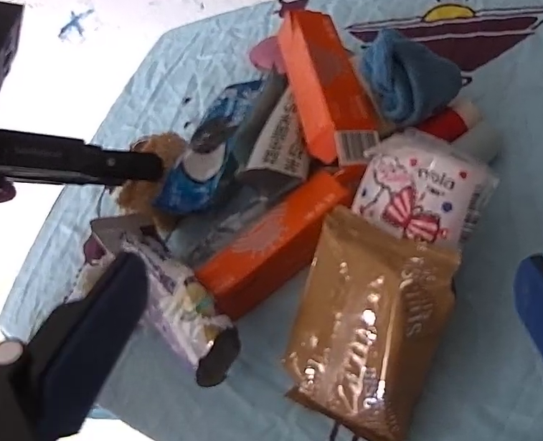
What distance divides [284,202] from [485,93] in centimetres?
13.2

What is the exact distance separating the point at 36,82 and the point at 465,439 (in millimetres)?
1633

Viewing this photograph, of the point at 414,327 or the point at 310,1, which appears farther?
the point at 310,1

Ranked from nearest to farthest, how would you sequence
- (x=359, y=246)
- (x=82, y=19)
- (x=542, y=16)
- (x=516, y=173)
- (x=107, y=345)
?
(x=107, y=345), (x=359, y=246), (x=516, y=173), (x=542, y=16), (x=82, y=19)

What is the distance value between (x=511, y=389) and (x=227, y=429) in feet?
0.427

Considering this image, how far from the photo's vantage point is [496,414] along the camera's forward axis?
0.481 feet

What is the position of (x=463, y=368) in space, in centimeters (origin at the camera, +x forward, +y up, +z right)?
(16.3, -6.4, 7.5)

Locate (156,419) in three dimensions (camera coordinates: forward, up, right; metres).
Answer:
(0.223, -0.112, -0.066)

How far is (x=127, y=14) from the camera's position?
4.405ft

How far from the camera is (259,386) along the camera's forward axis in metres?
0.205

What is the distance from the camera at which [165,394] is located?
0.229m

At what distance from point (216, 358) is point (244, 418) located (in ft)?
0.133

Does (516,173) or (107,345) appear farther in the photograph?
(516,173)

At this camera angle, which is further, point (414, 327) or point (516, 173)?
point (516, 173)

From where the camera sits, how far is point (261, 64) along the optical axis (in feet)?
1.077

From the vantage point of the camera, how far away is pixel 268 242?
0.219 metres

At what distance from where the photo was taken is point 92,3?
1273 millimetres

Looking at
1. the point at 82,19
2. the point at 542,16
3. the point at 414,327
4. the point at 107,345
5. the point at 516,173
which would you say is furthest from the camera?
the point at 82,19

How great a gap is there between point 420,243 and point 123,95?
0.405m

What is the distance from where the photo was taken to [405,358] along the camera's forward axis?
152 millimetres

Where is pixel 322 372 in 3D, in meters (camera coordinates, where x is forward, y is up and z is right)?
(0.173, -0.063, 0.019)

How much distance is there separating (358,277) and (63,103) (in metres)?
1.586

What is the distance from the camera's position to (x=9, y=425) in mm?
57
